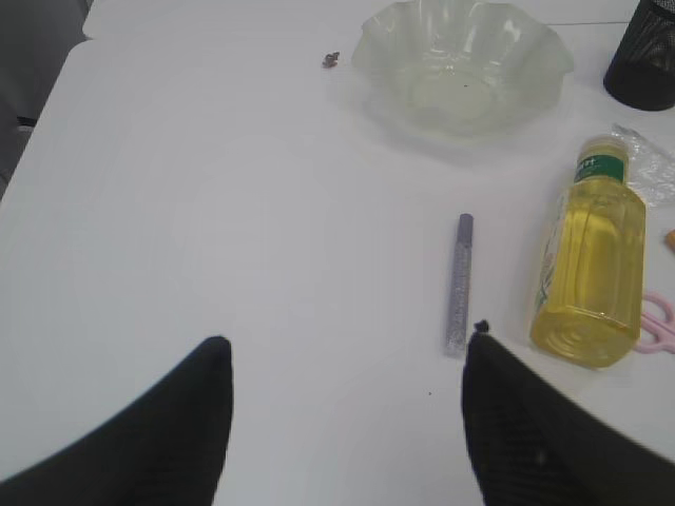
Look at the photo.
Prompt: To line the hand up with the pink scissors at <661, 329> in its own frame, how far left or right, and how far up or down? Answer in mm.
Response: The gripper should go 231 millimeters to the right and 123 millimeters down.

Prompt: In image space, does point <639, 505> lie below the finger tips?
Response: Yes.

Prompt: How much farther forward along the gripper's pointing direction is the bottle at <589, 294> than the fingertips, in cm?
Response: Roughly 20.6 centimeters ahead of the tips.

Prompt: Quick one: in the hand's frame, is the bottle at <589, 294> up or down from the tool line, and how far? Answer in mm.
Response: The up/down offset of the bottle at <589, 294> from the tool axis, in the gripper frame, is 82 millimeters down.

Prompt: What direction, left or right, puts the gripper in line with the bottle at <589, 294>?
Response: right

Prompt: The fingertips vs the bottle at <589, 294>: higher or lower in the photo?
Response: In the photo, the fingertips appear lower than the bottle at <589, 294>.

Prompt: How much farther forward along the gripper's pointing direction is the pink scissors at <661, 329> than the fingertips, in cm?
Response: 23.2 centimeters more.

